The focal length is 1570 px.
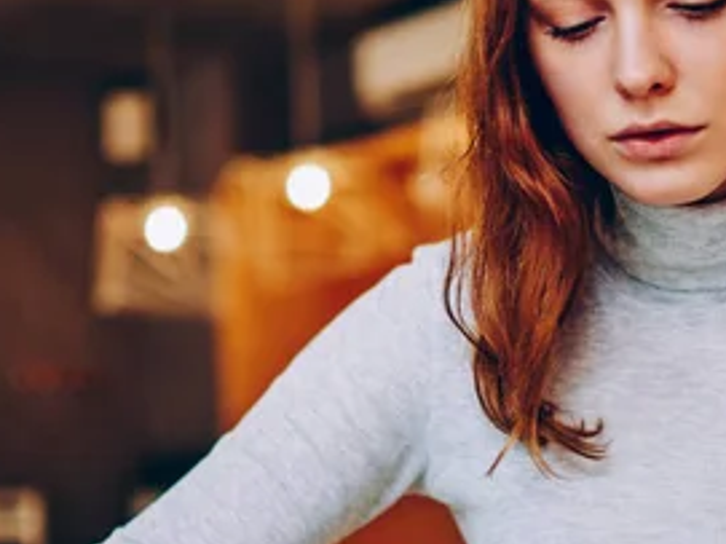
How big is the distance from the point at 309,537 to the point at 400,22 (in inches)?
246

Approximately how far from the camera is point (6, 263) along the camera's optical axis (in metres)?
8.79

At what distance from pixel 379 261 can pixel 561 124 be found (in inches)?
166

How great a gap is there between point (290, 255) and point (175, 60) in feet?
7.82

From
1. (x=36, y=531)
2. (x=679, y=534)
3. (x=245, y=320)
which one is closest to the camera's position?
(x=679, y=534)

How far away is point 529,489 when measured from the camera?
1.27 m

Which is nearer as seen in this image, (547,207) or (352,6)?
(547,207)

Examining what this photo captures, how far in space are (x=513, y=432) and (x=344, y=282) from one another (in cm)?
418

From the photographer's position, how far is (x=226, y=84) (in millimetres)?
8627

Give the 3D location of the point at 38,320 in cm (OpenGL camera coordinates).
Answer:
(-182, -27, -890)

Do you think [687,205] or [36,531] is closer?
[687,205]

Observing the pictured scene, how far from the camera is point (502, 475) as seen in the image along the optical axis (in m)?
1.29

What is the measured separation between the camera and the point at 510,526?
4.18ft

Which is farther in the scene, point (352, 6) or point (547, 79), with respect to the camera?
point (352, 6)

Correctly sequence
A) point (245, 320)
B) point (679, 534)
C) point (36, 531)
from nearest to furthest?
1. point (679, 534)
2. point (245, 320)
3. point (36, 531)

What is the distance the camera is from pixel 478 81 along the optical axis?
137 centimetres

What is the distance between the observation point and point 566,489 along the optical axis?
1255 mm

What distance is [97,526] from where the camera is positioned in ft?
29.5

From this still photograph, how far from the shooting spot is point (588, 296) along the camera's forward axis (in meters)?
1.35

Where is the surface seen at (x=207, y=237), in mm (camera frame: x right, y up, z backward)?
(-776, 173, -7931)

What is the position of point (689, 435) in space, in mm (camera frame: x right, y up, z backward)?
(261, -130, -1245)

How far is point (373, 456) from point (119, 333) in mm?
7924

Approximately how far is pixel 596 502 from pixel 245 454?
0.96 ft
